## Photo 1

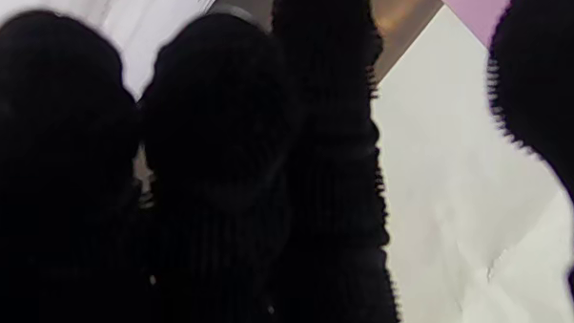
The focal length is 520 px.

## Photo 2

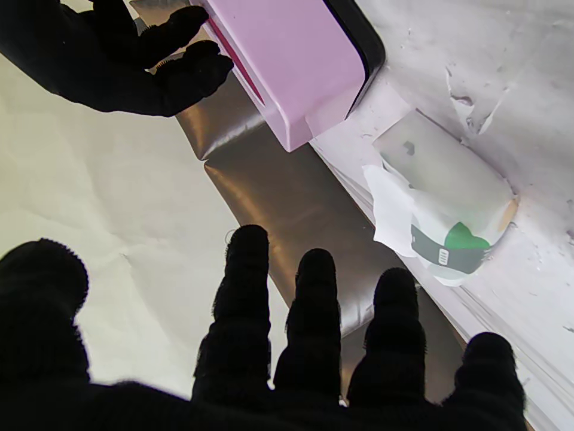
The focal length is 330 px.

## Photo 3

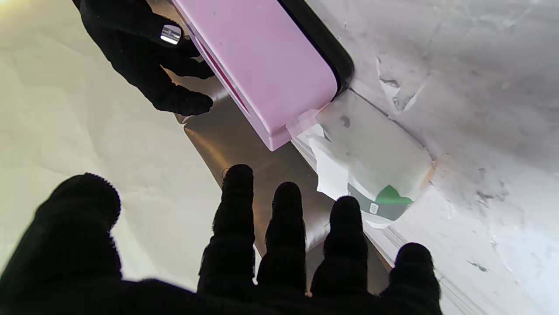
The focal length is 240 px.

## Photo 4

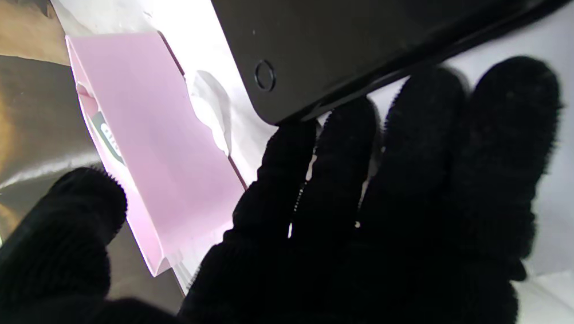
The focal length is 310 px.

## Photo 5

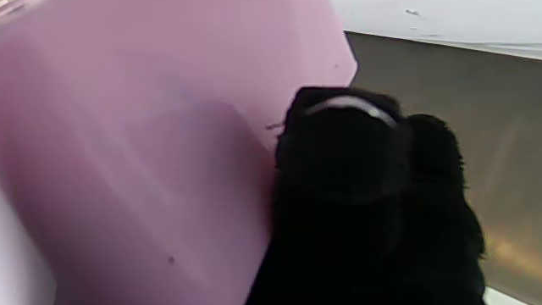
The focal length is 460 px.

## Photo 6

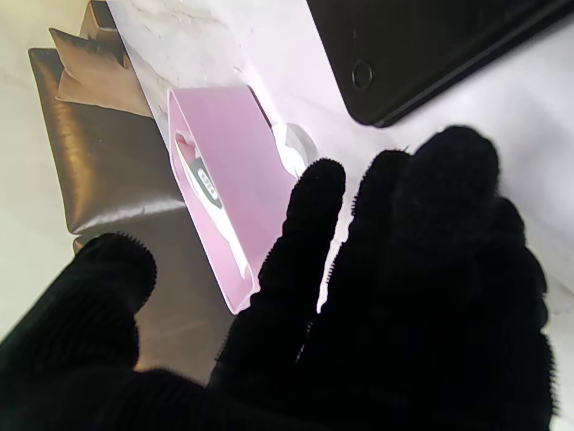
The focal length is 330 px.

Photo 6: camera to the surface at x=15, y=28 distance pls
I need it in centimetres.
Approximately 65 centimetres
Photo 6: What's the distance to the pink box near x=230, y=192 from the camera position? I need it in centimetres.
Approximately 21 centimetres
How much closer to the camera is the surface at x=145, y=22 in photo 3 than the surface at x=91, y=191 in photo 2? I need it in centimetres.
41 centimetres
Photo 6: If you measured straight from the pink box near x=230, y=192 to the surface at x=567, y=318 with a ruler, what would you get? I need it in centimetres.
Approximately 18 centimetres
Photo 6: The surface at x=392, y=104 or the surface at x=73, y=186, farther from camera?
The surface at x=73, y=186
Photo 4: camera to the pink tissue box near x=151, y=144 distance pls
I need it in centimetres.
Approximately 18 centimetres
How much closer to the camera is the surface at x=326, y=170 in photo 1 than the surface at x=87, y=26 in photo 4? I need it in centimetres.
31 centimetres
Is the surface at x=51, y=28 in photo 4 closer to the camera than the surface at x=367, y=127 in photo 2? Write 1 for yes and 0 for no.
0
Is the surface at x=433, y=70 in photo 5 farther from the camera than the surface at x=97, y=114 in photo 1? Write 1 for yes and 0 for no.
1
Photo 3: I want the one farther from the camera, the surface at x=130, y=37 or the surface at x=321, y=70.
The surface at x=130, y=37
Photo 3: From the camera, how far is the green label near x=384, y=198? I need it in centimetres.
Approximately 17 centimetres
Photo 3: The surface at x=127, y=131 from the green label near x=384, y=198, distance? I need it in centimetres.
Approximately 57 centimetres
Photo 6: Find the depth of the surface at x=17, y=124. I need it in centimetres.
Approximately 56 centimetres
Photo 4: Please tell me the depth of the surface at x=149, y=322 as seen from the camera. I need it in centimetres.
Approximately 6 centimetres
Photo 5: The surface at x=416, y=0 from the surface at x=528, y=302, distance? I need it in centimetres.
Approximately 25 centimetres
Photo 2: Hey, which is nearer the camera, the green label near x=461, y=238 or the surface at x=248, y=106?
The green label near x=461, y=238
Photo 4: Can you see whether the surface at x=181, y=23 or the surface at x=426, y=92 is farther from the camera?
The surface at x=181, y=23
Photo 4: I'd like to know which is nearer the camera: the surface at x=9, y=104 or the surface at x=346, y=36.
The surface at x=346, y=36
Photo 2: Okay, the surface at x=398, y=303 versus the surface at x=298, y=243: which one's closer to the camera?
The surface at x=398, y=303
